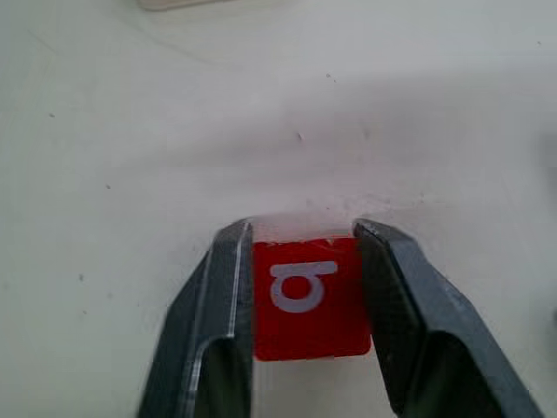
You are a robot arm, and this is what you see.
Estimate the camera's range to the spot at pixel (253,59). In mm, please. It's 115 mm away.
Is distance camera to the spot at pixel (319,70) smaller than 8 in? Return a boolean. True
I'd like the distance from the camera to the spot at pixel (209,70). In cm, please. Somewhere near 11.4 cm.
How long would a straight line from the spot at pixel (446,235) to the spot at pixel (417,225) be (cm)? That's roughly 0.9 cm.
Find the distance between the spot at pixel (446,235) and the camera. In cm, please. It's roughly 10.4 cm from the lens.
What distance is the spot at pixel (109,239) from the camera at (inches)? Estimated at 3.9 in.
